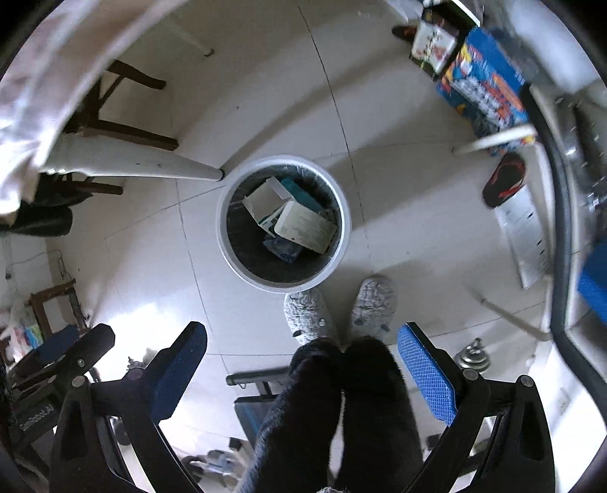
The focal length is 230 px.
Range to the spot at [252, 312]? Measure in cm. Return JSON.
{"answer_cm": 76.2}
Give me the depth of the spot at [364, 233]. Measure in cm. Return JSON.
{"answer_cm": 64.2}
What's the distance from my viewpoint to the spot at [154, 107]? Measure in cm. Return JSON.
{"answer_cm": 70.5}
So how far is the spot at [433, 206] from the spot at [446, 106]? Measure in cm. Return JSON.
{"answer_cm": 33.8}
